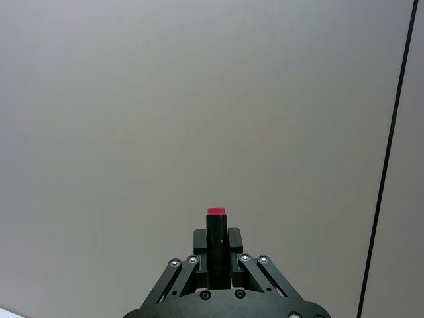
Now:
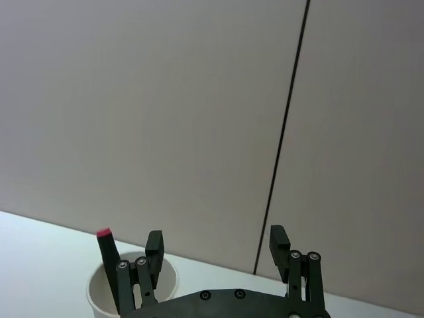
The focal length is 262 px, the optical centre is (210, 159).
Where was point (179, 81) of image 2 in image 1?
[247, 174]
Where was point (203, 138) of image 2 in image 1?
[270, 240]
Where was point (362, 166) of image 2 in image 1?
out of view
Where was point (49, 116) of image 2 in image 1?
[92, 200]
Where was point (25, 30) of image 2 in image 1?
[90, 115]
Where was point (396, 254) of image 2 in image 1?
out of view
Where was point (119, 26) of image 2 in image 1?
[187, 115]
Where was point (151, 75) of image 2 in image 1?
[215, 165]
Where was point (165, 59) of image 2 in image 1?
[233, 150]
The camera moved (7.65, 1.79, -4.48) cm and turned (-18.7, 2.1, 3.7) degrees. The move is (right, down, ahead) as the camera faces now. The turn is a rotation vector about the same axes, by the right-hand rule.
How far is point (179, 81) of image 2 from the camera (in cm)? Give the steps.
Same point in image 1: (247, 174)
Lens distortion: small
With the camera's turn undone = (247, 174) rotated by (18.7, -2.1, -3.7) degrees = (236, 85)
Disparity in x = 236 − 179 = 57 px
Pixels from centre = 236 − 210 = 26 px
Depth = (focal length × move right − pixels from centre × move ahead) ÷ disparity = (262 × 7.65 − 26 × (-4.48)) ÷ 57 = (2004.3 − (-116.48)) ÷ 57 = 2120.78 ÷ 57 = 37.2 cm
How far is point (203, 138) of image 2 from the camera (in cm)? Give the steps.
Same point in image 1: (270, 240)
Lens distortion: small
With the camera's turn undone = (270, 240) rotated by (18.7, -2.1, -3.7) degrees = (260, 148)
Disparity in x = 260 − 203 = 57 px
Pixels from centre = 260 − 210 = 50 px
Depth = (focal length × move right − pixels from centre × move ahead) ÷ disparity = (262 × 7.65 − 50 × (-4.48)) ÷ 57 = (2004.3 − (-224)) ÷ 57 = 2228.3 ÷ 57 = 39.1 cm
